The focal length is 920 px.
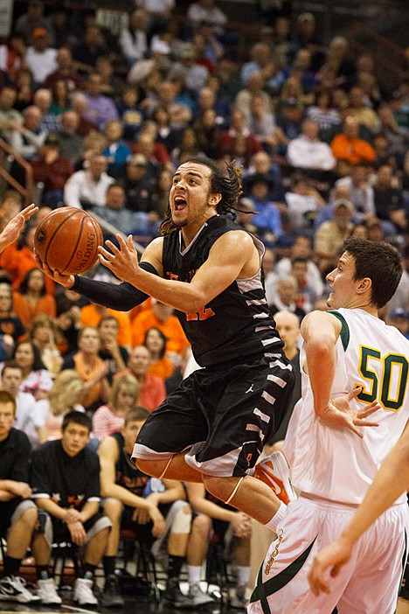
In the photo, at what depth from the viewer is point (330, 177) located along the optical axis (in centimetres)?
1459

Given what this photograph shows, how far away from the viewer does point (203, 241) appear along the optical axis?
4.64 meters

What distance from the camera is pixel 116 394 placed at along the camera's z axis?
7688 millimetres

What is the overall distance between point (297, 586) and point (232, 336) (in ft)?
4.52

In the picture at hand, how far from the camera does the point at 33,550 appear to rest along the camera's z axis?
6.41 metres

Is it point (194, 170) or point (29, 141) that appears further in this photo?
point (29, 141)

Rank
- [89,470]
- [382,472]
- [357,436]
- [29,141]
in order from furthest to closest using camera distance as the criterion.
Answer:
[29,141] → [89,470] → [357,436] → [382,472]

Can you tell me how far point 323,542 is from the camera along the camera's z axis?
367 cm

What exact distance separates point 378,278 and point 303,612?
1420 mm

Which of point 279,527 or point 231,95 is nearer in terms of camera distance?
point 279,527

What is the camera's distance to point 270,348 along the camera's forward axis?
468 centimetres

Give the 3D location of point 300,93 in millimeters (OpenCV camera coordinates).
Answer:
(1675, -3740, 16094)

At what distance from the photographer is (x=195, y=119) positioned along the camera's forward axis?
565 inches

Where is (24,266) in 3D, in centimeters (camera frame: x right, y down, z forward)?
(-192, -43, 979)

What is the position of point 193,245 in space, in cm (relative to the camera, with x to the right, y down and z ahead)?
(-6, -31, 468)

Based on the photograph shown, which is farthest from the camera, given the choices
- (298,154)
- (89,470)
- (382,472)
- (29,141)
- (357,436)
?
(298,154)

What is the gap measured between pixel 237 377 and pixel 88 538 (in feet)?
8.51

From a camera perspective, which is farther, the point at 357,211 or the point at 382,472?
the point at 357,211

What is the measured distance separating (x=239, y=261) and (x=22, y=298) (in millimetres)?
5281

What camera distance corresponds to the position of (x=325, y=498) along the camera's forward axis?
12.2 feet

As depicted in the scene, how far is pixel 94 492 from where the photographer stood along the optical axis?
6746 millimetres

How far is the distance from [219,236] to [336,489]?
1454mm

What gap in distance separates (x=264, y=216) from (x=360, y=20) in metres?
9.83
